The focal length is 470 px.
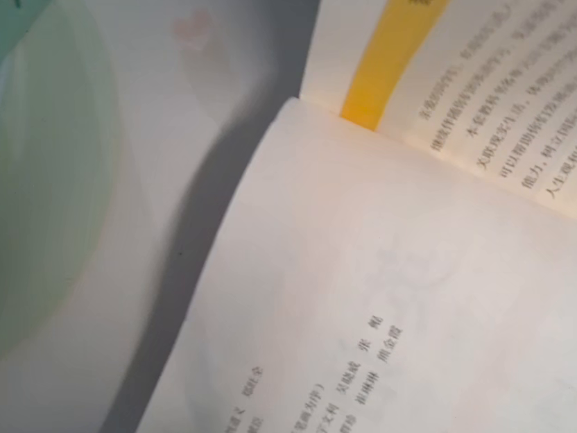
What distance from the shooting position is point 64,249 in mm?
185

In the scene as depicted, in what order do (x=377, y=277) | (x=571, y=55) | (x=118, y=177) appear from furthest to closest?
(x=118, y=177), (x=377, y=277), (x=571, y=55)

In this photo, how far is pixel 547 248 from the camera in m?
0.14

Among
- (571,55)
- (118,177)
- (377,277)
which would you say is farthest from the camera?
(118,177)

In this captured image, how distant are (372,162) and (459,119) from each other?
29 millimetres

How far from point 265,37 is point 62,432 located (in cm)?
16.2

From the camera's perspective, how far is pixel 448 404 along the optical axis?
0.458 feet

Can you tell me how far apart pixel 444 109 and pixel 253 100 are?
0.07 meters

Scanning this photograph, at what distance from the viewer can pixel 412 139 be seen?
15.6 centimetres

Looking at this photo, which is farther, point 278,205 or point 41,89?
point 41,89

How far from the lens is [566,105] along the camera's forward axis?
0.13m

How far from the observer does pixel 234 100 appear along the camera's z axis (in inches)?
7.36

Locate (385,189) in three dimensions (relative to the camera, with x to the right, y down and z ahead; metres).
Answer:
(0.032, -0.007, 0.150)

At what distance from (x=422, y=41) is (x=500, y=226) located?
0.190 feet

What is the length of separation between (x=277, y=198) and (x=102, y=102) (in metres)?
0.09

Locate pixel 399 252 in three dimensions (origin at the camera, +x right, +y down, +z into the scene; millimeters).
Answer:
(35, 11, 143)

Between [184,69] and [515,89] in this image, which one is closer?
[515,89]

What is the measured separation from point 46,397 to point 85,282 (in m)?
0.04

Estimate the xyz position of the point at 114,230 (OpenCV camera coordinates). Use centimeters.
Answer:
(-6.7, 0.6, 18.4)

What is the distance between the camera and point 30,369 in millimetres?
179

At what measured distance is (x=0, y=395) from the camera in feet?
0.59

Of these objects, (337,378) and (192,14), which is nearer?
(337,378)

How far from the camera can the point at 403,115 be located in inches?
6.02
